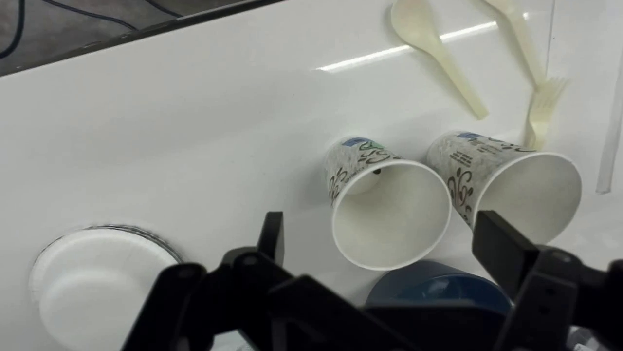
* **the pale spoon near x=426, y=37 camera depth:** 314 mm.
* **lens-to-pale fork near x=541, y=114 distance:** 362 mm.
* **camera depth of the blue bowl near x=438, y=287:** 387 mm.
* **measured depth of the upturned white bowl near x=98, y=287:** 321 mm.
